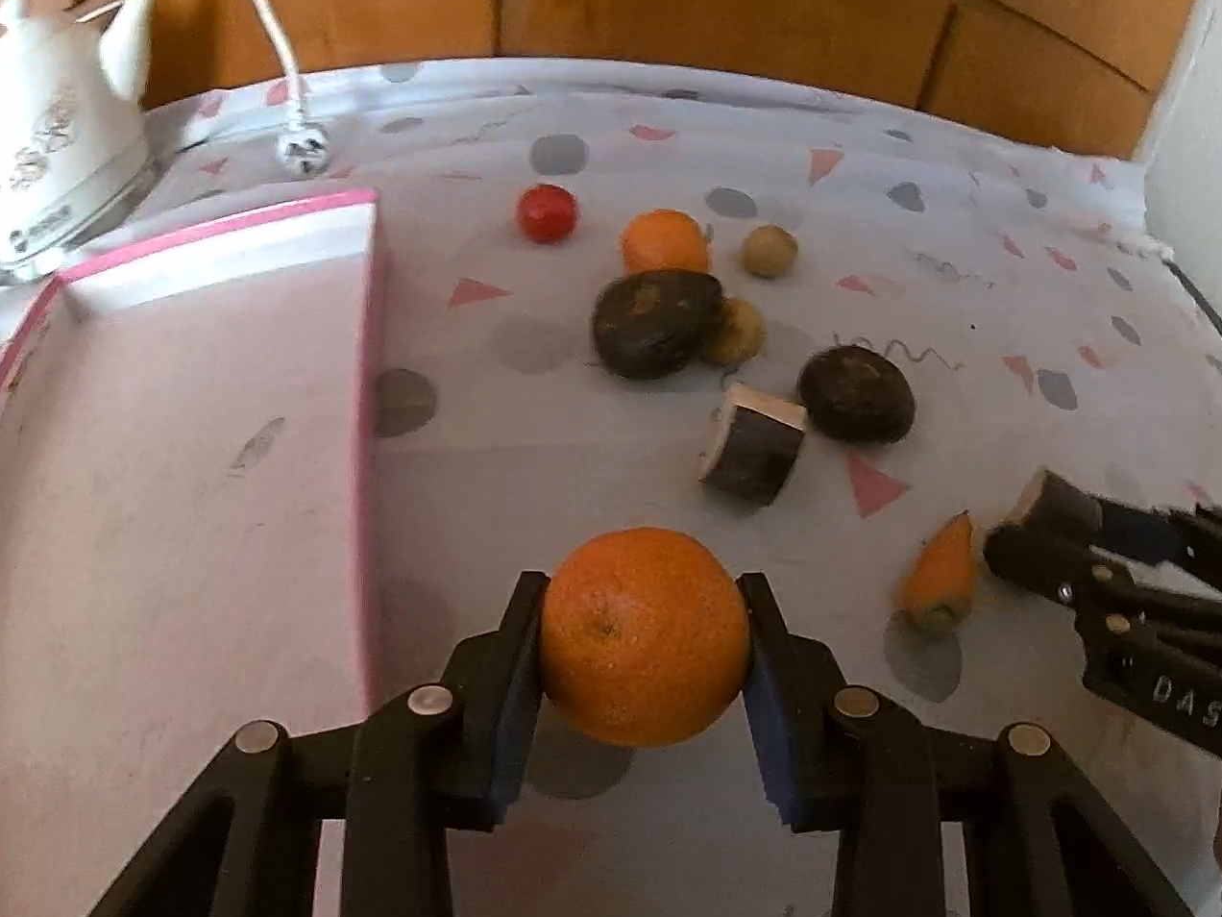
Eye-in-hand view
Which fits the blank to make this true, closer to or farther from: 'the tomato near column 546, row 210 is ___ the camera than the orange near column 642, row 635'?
farther from
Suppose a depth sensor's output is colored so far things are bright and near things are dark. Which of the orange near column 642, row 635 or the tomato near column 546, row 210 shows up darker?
the orange
